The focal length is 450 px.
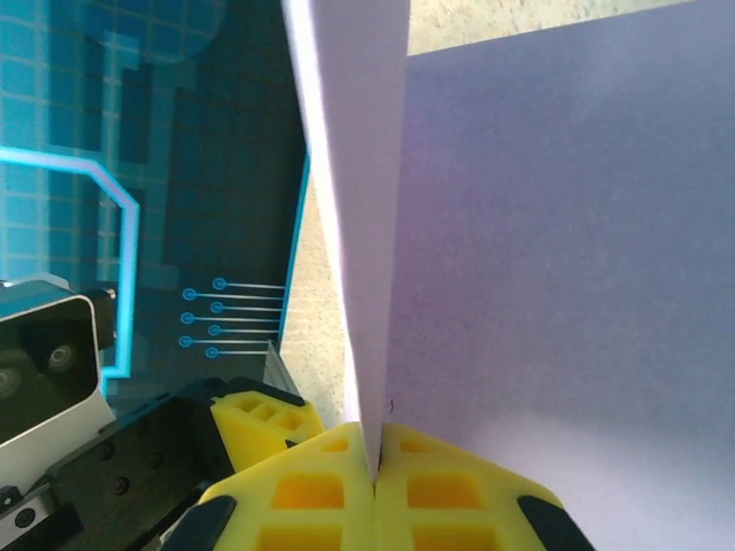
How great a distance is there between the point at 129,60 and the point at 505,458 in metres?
0.576

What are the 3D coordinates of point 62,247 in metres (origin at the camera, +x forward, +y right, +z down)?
(0.555, -0.383, -0.041)

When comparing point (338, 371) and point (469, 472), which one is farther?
point (338, 371)

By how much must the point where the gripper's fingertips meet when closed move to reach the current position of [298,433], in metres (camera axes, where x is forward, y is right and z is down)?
(0.079, -0.029, 0.024)

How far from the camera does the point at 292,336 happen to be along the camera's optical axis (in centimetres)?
60.6

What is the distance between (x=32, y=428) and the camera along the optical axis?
14.8cm

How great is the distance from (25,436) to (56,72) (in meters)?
0.502

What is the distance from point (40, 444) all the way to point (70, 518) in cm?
2.8

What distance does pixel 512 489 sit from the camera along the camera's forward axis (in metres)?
0.063

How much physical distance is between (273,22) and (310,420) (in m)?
0.545

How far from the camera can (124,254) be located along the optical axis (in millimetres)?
586

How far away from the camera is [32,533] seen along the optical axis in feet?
0.497

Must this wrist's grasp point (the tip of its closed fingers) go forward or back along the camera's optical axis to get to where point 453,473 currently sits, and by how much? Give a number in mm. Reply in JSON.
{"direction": "back", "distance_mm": 24}

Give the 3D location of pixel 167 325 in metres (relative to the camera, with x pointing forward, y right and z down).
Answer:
(0.637, -0.287, 0.064)

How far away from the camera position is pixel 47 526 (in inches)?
6.13

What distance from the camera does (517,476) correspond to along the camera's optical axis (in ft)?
0.220

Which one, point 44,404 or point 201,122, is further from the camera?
point 201,122

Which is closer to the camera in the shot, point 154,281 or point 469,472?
point 469,472

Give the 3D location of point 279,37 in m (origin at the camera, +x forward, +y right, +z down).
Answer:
(0.567, -0.114, -0.309)

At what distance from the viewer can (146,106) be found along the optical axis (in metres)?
0.542

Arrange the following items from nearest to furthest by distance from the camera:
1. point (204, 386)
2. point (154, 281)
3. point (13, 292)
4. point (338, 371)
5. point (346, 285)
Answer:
point (346, 285)
point (13, 292)
point (204, 386)
point (338, 371)
point (154, 281)

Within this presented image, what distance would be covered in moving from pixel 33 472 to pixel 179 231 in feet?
1.587

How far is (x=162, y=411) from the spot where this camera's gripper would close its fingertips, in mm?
132

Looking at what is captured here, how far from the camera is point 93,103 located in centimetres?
52.1

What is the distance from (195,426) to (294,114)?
0.496m

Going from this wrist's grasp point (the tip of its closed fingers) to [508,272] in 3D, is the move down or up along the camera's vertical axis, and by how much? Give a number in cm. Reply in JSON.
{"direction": "up", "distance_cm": 3.8}

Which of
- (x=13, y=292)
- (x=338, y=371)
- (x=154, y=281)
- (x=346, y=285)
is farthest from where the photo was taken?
(x=154, y=281)
